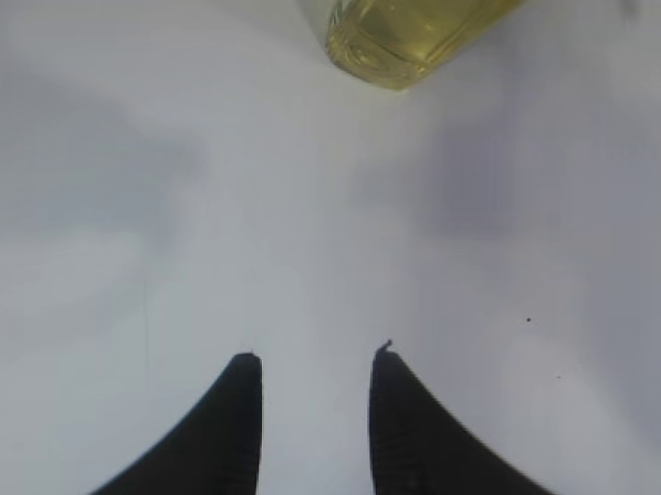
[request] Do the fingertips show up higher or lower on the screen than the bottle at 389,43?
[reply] Lower.
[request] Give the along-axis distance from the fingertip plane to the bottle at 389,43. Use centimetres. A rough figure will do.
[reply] 19 centimetres.
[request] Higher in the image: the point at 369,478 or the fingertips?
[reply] The fingertips.
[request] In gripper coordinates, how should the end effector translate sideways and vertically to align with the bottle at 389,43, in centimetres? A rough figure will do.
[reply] 4 centimetres right, 7 centimetres up.
